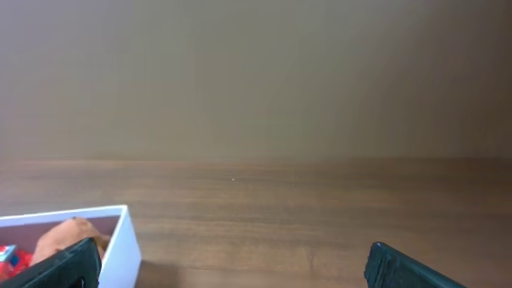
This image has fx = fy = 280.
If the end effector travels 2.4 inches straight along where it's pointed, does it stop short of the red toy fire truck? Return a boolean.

True

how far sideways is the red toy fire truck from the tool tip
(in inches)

Left: 10.2 inches.

